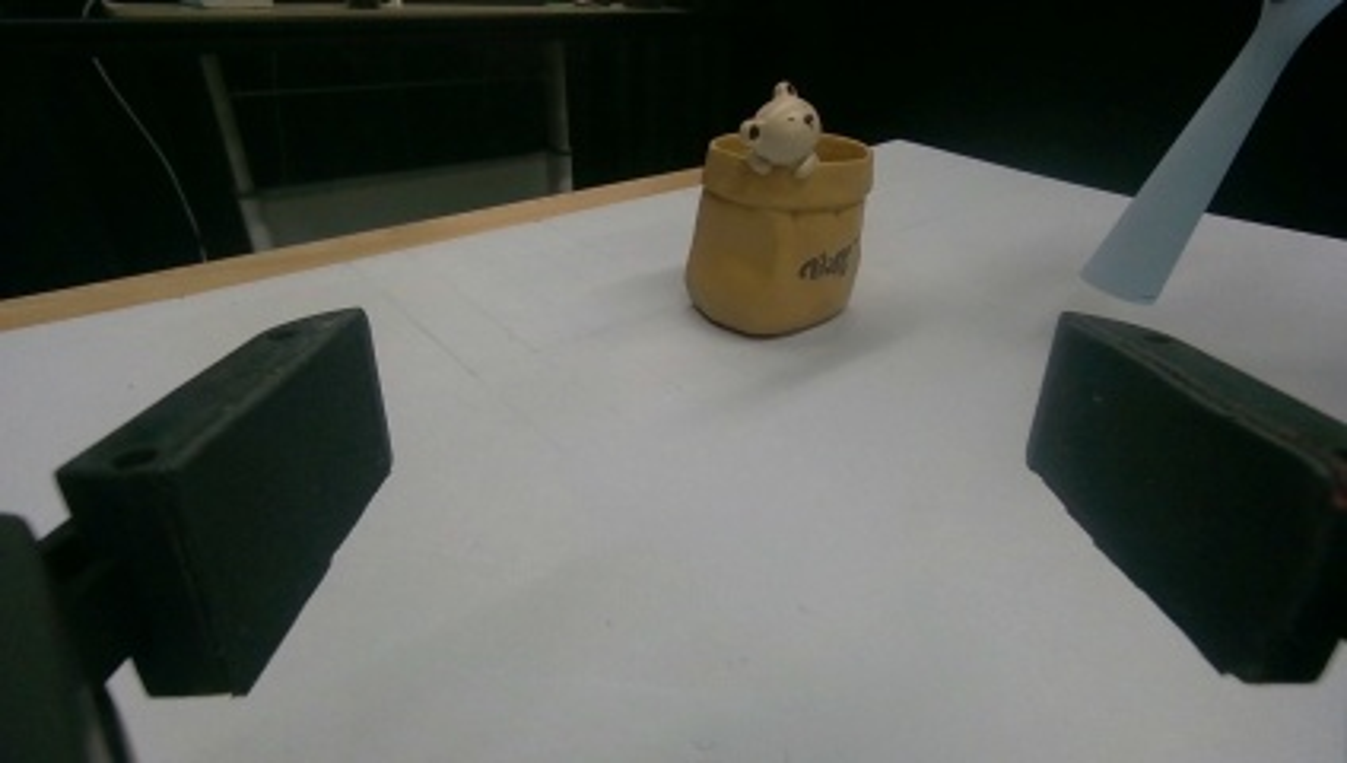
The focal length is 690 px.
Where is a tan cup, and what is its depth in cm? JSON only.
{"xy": [773, 262], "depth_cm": 29.7}
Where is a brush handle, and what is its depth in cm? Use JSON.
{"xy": [1129, 268], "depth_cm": 27.5}
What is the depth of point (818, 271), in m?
0.31
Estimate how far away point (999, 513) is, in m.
0.22
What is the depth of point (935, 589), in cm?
19.3
